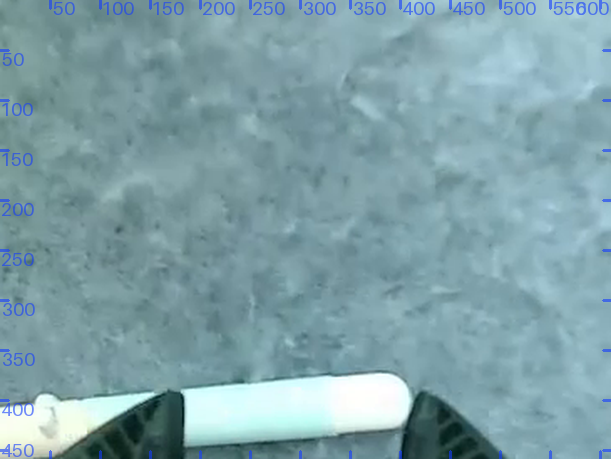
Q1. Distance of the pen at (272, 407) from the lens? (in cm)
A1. 14.9cm

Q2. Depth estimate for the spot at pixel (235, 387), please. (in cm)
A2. 15.4cm

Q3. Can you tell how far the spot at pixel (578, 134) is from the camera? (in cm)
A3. 14.5cm

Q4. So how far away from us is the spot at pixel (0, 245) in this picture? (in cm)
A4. 16.7cm

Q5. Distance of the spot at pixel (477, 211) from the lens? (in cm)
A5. 14.9cm

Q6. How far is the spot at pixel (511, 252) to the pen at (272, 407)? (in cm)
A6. 5.5cm

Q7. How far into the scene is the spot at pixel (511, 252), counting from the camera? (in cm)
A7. 14.9cm

